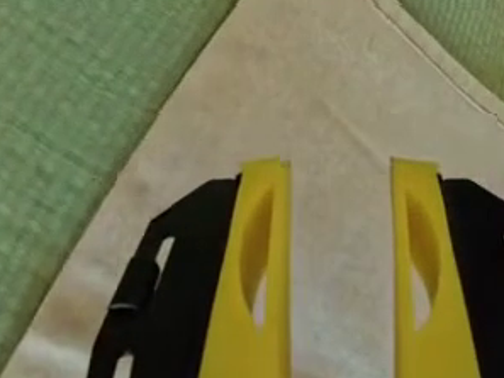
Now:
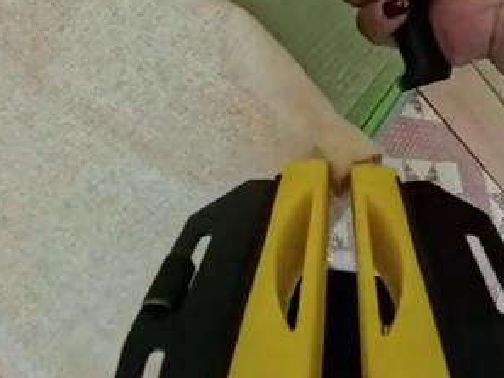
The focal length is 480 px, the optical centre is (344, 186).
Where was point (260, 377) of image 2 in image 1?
moved
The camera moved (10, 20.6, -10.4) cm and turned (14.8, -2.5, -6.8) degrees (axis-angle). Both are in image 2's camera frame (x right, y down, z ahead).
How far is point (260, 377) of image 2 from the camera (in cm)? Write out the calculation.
In image 1: it moved, so can't triangulate
Depth ≈ 7.4 cm
